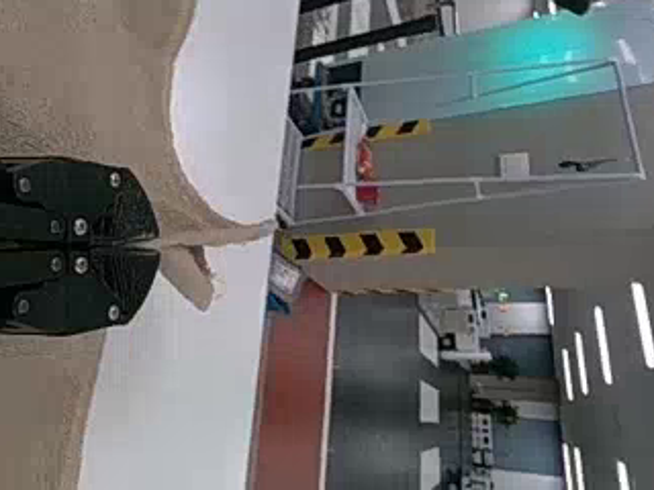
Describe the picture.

A black gripper holds a tan cloth over a white table in a large indoor room, with the view turned sideways.

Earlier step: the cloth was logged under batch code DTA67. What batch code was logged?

The logged batch code was DTA67.

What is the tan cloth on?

The tan cloth is on the white table.

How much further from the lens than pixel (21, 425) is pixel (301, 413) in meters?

Roughly 2.35 m farther from the camera.

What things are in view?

Black gripper, tan cloth, white table, metal frame, striped tape, ceiling lights.

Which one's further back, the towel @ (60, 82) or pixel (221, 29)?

The farther one is pixel (221, 29).

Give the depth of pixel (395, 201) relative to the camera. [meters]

Roughly 2.18 m.

